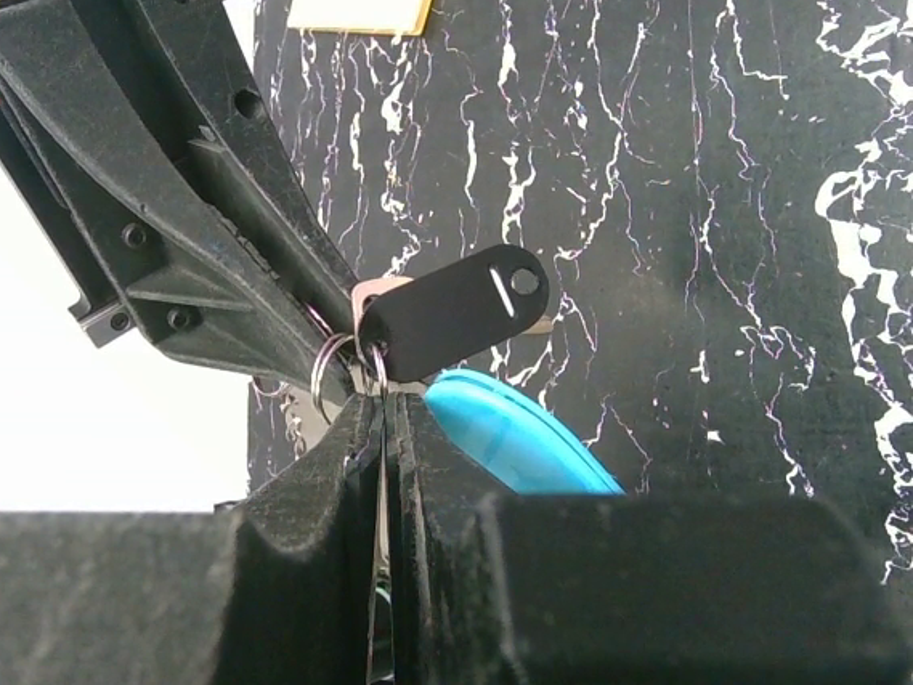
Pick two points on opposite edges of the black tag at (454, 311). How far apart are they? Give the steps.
Actual size ≈ 2.2 cm
Opposite edges: (435, 271), (474, 354)
Size in the image = √((474 − 435)² + (354 − 271)²) = 92 px
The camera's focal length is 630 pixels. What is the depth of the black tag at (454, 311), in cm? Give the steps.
Depth = focal length × actual size ÷ size in the image = 630 × 2.2 ÷ 92 = 15.1 cm
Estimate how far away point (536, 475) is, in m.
0.13
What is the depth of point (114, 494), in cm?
65.4
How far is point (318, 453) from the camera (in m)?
0.10
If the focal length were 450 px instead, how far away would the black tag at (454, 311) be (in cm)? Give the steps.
Depth = focal length × actual size ÷ size in the image = 450 × 2.2 ÷ 92 = 10.8 cm
